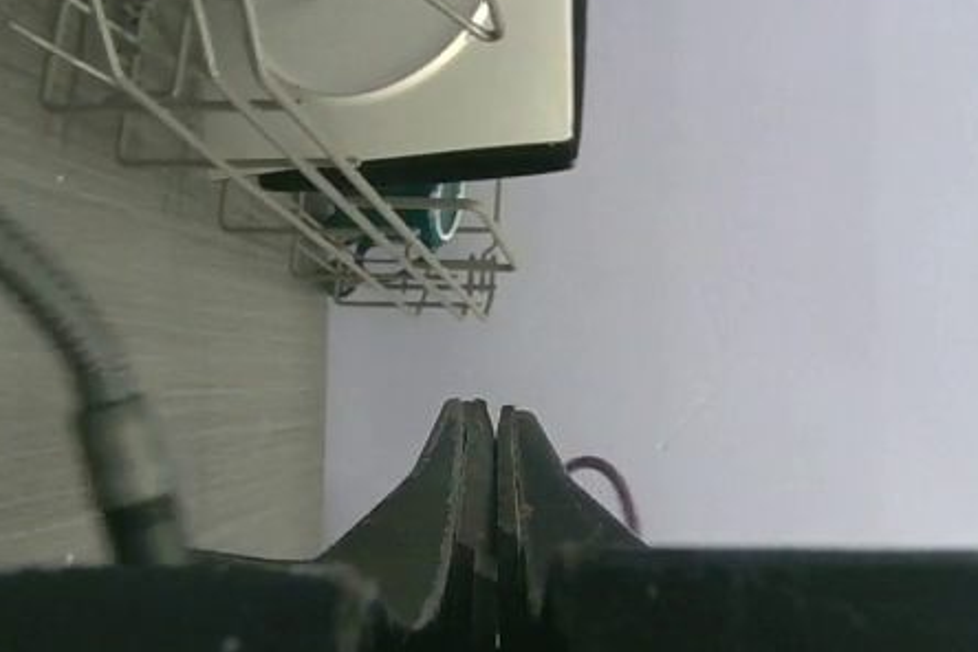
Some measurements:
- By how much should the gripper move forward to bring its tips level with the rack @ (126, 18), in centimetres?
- about 32.1 cm
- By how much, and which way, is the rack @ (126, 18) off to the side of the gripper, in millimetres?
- 192 mm to the left
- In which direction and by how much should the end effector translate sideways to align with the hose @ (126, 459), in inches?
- 3.6 in to the left
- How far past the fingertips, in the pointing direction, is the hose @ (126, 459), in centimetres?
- about 2.9 cm
